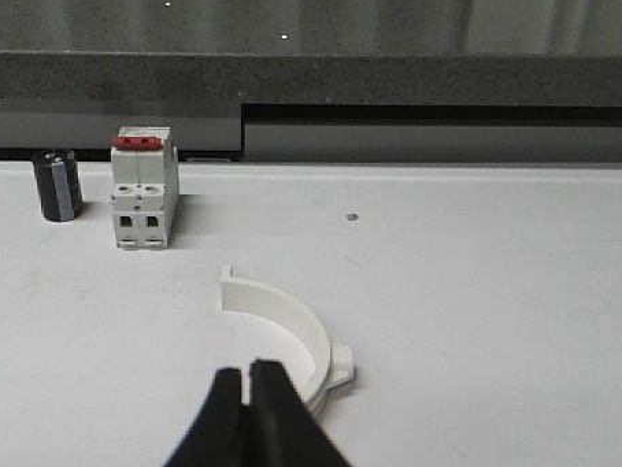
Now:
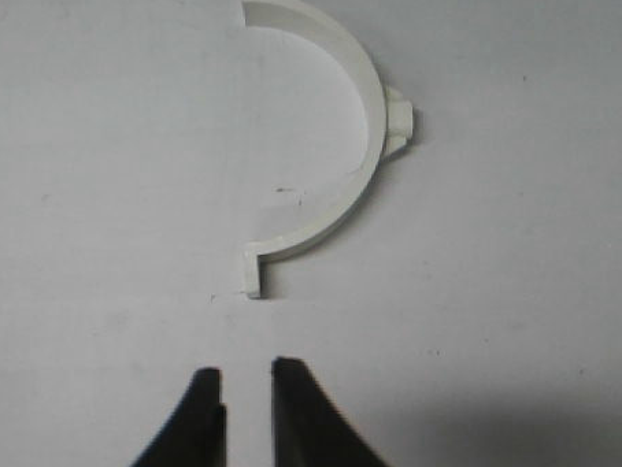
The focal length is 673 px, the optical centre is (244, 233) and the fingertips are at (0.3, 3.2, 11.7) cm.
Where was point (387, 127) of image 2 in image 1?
[332, 361]
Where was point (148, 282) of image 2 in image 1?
out of view
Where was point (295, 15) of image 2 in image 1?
[263, 294]
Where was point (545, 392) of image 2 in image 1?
out of view
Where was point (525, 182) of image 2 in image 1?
[452, 420]
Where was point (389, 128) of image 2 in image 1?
[333, 362]
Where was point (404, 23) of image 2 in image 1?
[347, 316]
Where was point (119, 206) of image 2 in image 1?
[90, 418]
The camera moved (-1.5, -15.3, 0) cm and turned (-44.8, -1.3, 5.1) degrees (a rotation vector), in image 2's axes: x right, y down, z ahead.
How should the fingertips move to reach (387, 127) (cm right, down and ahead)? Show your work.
Same point in image 1: (332, 361)
Lens distortion: small
Without the rotation = (332, 361) rotated by (44.8, 1.3, -5.1) degrees = (352, -234)
Shift in y = -234 − 127 = -361 px
Pixels from centre = -234 − 233 = -467 px
Depth = (focal length × move down − pixels from centre × move ahead) ÷ shift = (673 × (-15.3) − (-467) × 0) ÷ (-361) = (-10296.9 − 0) ÷ (-361) = -10296.9 ÷ (-361) = 28.5 cm
Right of the camera = (x − centre x) × depth ÷ focal length = (387 − 244) × 28.5 ÷ 673 = 6.1 cm
Down from the camera = (y − centre y) × depth ÷ focal length = (127 − 233) × 28.5 ÷ 673 = -4.5 cm
Offset = (right, down, depth) − fingertips = (6.1, -4.5, 28.5) − (0.3, 3.2, 11.7) = (5.8, -7.7, 16.8) cm
Would closing now pinch that exact spot? no
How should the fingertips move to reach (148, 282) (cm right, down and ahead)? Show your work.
Same point in image 1: out of view, so can't triangulate
Depth by eye ≈ 29.5 cm
Right of the camera = (x − centre x) × depth ÷ focal length = (148 − 244) × 29.5 ÷ 673 = -4.2 cm
Down from the camera = (y − centre y) × depth ÷ focal length = (282 − 233) × 29.5 ÷ 673 = 2.1 cm
Offset = (right, down, depth) − fingertips = (-4.2, 2.1, 29.5) − (0.3, 3.2, 11.7) = (-4.5, -1.1, 17.8) cm
Would closing now pinch that exact spot? no
